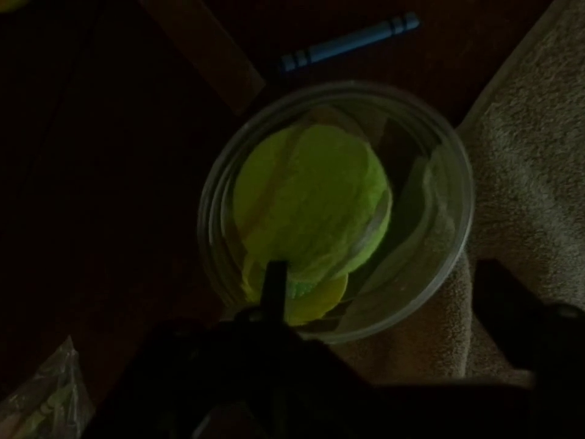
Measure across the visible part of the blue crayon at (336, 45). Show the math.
Physical size ≈ 7.6 cm
Opposite edges: (280, 65), (418, 18)
Size in the image = √((418 - 280)² + (65 - 18)²) = 146 px
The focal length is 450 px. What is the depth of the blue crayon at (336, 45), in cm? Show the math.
Depth = focal length · physical size / size in the image = 450 · 7.6 / 146 = 23.4 cm
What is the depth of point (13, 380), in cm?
27.7
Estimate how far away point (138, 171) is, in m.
0.240
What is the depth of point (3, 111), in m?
0.217
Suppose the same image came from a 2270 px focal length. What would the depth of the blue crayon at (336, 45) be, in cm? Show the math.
Depth = focal length · physical size / size in the image = 2270 · 7.6 / 146 = 118.2 cm
